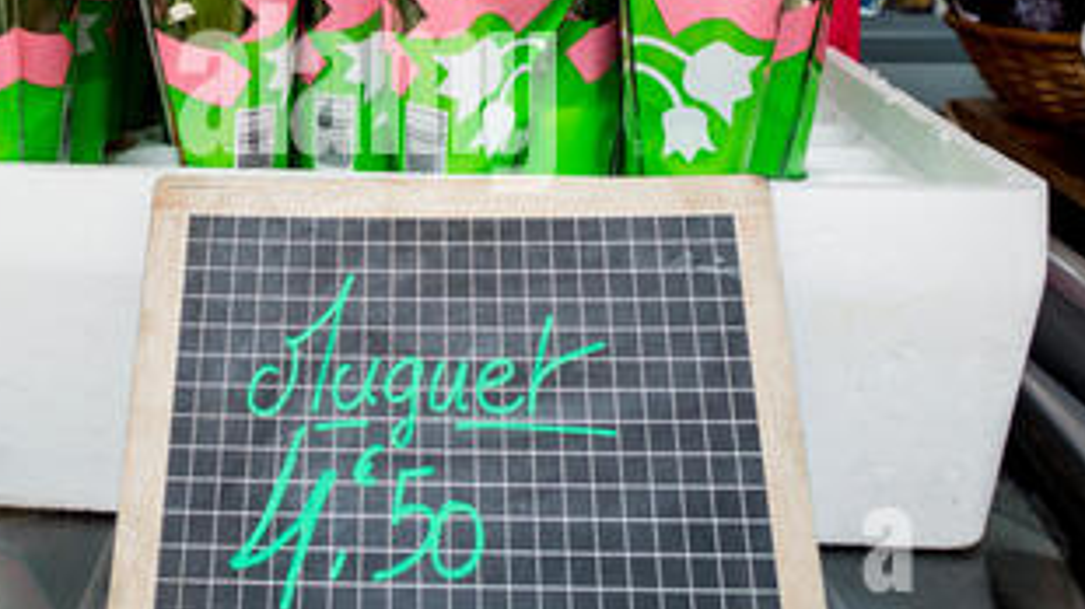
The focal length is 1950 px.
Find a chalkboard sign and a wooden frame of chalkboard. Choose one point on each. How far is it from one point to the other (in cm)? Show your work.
Chalkboard sign: pixel (467, 411), depth: about 71.9 cm
Wooden frame of chalkboard: pixel (463, 211), depth: about 76.8 cm
Difference across the image: about 7.2 cm
Depth difference = 76.8 - 71.9 = 4.9 cm
Distance = sqrt(difference across the image^2 + depth difference^2) = sqrt(7.2^2 + 4.9^2) = 8.7 cm
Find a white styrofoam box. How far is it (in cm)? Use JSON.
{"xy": [852, 292], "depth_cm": 76.0}
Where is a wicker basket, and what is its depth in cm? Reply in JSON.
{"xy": [1034, 75], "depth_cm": 144.8}
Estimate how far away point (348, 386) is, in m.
0.726
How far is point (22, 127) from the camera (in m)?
0.842
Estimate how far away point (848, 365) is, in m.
0.768
